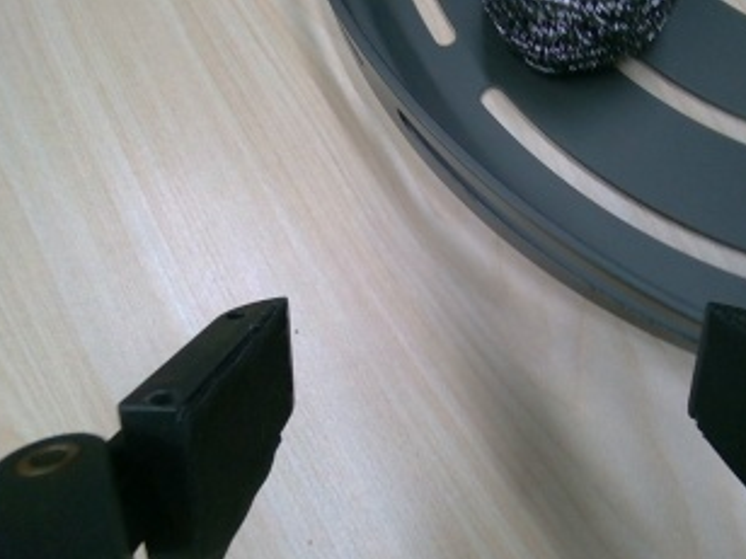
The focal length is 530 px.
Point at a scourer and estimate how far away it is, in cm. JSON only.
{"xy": [570, 35], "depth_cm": 14.8}
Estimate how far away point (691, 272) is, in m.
0.16
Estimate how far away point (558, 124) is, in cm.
17.1
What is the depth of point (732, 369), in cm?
8.4
